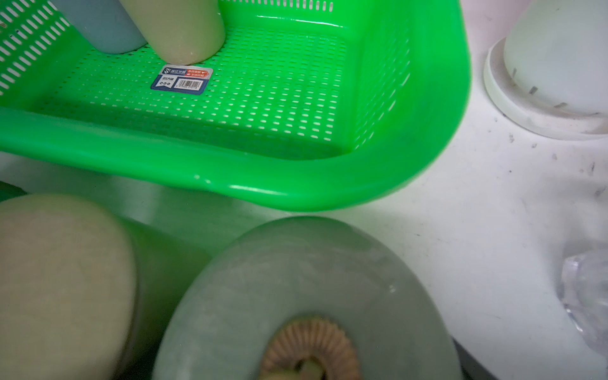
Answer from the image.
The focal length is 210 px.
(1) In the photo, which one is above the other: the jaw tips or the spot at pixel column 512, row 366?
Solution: The jaw tips.
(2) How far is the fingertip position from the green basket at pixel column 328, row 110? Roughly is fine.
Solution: Approximately 6 inches.
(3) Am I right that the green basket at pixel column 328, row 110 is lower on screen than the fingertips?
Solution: No.
